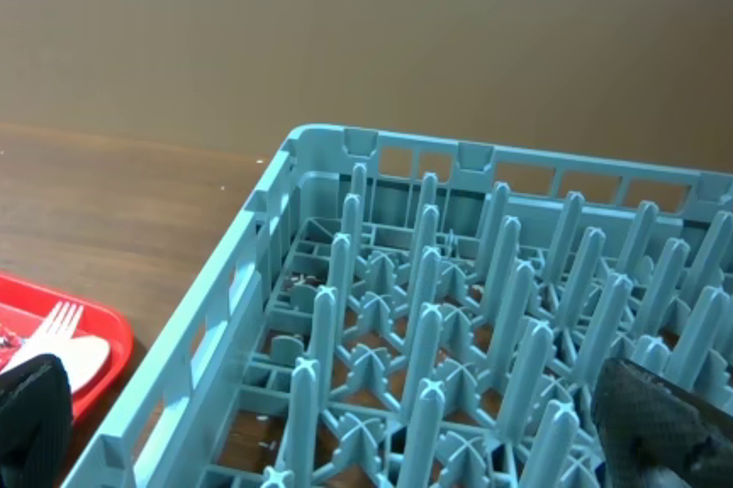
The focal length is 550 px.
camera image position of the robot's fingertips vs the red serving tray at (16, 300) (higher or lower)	lower
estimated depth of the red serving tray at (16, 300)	37.7 centimetres
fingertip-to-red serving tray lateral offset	21.9 centimetres to the left
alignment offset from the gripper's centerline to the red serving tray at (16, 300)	21.9 centimetres to the left; 16.0 centimetres down
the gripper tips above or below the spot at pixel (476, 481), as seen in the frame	above
